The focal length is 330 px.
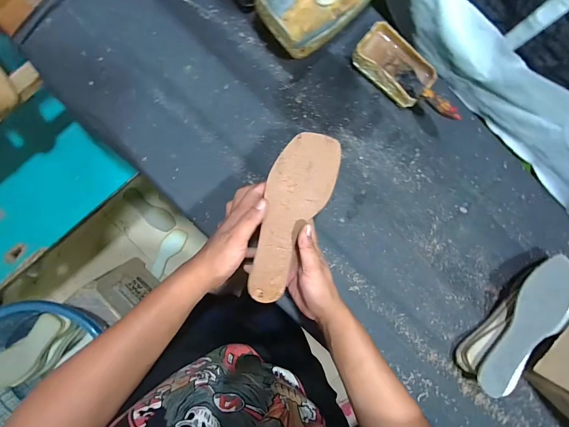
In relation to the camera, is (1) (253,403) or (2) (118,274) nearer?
(1) (253,403)

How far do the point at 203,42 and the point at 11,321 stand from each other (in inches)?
35.32

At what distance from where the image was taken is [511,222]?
1.889 feet

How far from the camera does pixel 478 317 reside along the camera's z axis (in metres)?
0.574

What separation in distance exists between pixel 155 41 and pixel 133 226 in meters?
1.012

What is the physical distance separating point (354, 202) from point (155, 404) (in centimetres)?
40.8

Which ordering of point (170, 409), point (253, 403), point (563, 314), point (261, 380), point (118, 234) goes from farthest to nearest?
point (118, 234) → point (563, 314) → point (261, 380) → point (253, 403) → point (170, 409)

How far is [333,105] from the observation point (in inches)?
23.42

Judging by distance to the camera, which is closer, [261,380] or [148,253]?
[261,380]

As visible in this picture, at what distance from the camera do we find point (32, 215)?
0.792 m

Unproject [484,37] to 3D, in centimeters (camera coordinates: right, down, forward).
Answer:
(39.9, -34.7, 68.5)

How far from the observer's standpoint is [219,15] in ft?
1.960

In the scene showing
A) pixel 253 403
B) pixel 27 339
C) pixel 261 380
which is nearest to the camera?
pixel 253 403

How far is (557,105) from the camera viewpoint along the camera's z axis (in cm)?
69.5

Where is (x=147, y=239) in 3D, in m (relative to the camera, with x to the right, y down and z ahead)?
(-0.591, 0.120, 1.420)

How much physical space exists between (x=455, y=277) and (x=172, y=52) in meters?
0.622

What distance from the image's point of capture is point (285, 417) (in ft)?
1.090

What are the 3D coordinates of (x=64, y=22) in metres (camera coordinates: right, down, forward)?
(-0.345, -0.297, 0.544)

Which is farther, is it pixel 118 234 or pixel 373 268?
pixel 118 234

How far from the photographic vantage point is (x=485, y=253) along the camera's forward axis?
0.596m

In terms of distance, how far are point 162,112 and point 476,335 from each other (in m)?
0.649

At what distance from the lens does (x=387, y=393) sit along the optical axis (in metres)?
0.402

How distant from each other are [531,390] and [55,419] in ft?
2.397
